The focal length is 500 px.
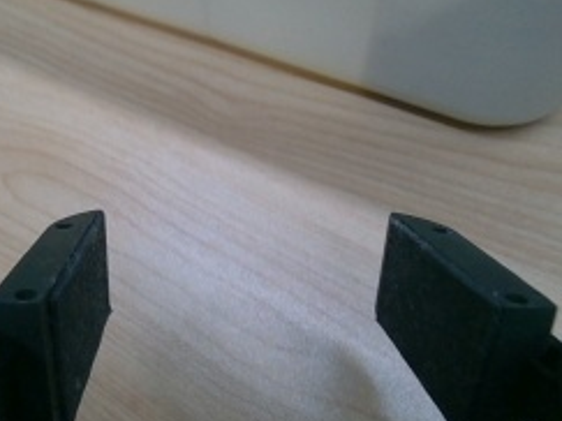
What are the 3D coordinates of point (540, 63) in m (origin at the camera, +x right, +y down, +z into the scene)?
(0.065, -0.037, 0.141)

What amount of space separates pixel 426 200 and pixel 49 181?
11.1 cm

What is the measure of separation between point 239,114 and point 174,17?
0.155 ft

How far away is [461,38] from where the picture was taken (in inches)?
5.57

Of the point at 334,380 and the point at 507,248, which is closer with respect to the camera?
the point at 334,380

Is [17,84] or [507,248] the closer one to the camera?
[507,248]

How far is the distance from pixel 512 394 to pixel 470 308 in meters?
0.013

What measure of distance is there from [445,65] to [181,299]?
0.318 feet

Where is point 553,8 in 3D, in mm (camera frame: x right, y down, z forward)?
(62, -47, 129)

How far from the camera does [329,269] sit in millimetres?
133

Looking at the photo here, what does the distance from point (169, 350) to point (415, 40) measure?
4.19 inches

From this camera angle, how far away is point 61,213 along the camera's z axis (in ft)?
0.452

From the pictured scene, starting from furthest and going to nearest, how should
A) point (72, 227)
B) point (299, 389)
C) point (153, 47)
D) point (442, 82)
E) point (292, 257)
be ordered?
point (153, 47)
point (442, 82)
point (292, 257)
point (299, 389)
point (72, 227)

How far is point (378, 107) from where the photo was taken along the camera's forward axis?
170 mm

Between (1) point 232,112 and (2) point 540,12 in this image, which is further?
(1) point 232,112

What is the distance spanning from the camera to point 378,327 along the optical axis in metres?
0.124

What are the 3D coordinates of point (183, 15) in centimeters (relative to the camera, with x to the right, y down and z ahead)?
(-3.5, -6.9, 17.7)

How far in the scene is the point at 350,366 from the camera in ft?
0.386

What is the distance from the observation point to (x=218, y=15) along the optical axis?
17.0 cm

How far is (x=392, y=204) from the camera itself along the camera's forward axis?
5.76 inches

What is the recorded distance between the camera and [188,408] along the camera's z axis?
10.9 centimetres

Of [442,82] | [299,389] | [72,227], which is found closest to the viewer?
[72,227]

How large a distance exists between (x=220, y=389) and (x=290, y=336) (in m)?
0.021
